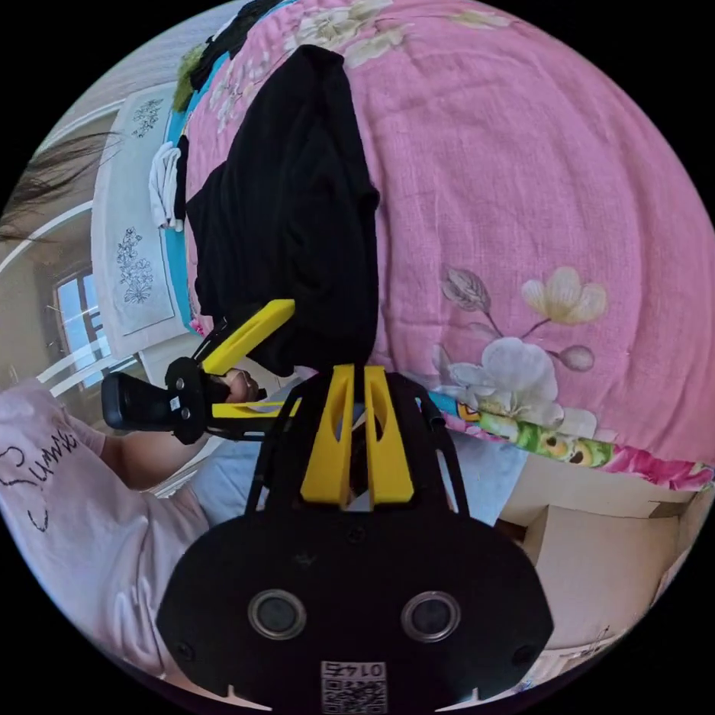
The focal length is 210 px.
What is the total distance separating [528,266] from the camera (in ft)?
0.226

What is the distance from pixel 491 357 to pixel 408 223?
80 millimetres

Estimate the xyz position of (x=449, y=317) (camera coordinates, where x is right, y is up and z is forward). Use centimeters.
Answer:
(4.8, 2.1, 10.4)

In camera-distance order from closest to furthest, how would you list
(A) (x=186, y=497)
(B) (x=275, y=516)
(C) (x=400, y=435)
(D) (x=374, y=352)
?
(B) (x=275, y=516)
(C) (x=400, y=435)
(D) (x=374, y=352)
(A) (x=186, y=497)

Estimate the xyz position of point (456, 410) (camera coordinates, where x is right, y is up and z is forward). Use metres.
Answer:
(0.065, -0.034, 0.129)

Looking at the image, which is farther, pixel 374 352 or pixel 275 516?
pixel 374 352

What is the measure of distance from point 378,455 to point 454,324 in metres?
0.075

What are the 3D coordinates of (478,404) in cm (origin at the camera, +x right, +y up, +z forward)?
(7.5, -2.9, 11.8)

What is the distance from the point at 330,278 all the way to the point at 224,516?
1.075 ft

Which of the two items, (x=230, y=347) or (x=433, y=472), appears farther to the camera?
(x=230, y=347)

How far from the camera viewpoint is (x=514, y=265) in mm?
73

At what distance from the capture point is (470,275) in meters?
0.088

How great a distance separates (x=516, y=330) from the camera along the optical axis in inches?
3.28

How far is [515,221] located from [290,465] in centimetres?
12.9

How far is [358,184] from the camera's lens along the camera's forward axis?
96 millimetres

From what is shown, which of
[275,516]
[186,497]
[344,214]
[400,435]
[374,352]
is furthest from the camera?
[186,497]

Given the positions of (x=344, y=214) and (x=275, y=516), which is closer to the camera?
(x=275, y=516)

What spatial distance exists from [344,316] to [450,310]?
65mm

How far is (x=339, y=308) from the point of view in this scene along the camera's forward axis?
5.32 inches

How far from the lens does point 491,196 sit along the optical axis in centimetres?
6.5

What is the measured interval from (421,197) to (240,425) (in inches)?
6.57

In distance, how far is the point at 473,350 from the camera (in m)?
0.103

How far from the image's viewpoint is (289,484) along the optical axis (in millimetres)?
59
